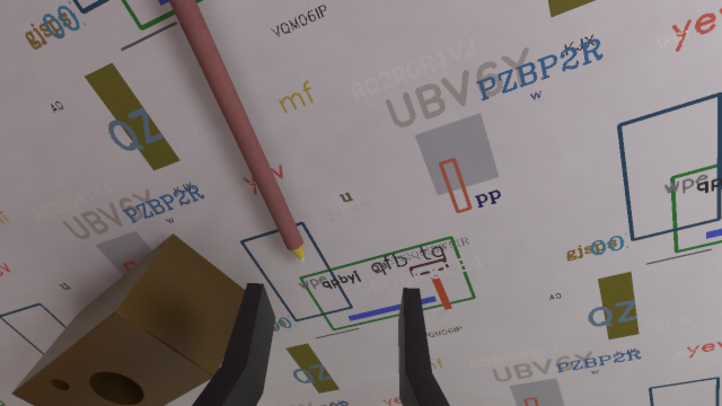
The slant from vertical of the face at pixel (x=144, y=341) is 90°.
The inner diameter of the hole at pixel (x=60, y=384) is 0.7cm.
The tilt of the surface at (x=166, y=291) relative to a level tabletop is 90°.
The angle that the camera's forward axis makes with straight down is 33°.
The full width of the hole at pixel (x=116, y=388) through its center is 2.2cm.
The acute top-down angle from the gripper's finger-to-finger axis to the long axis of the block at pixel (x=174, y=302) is 41°.
